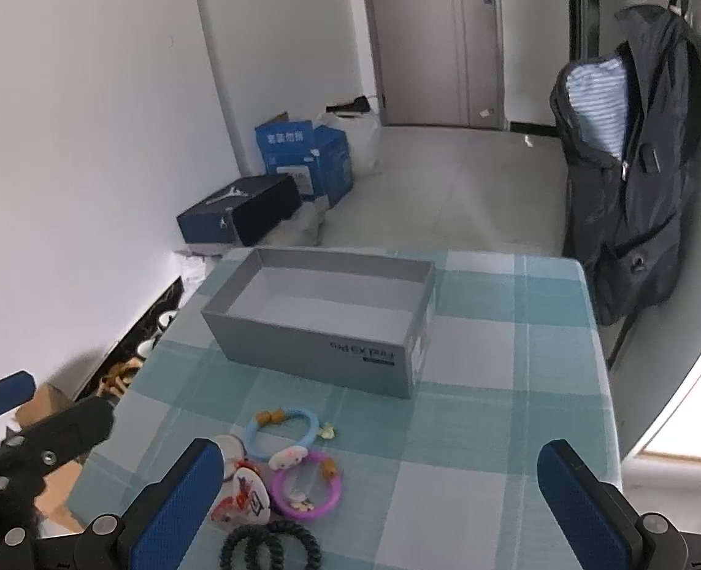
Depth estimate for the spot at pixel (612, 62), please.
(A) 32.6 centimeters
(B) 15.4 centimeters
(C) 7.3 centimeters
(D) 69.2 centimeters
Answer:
(A) 32.6 centimeters
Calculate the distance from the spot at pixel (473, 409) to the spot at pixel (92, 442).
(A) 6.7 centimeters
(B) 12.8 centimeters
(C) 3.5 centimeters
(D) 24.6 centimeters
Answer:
(D) 24.6 centimeters
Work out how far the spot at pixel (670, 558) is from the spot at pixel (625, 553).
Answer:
1.0 centimeters
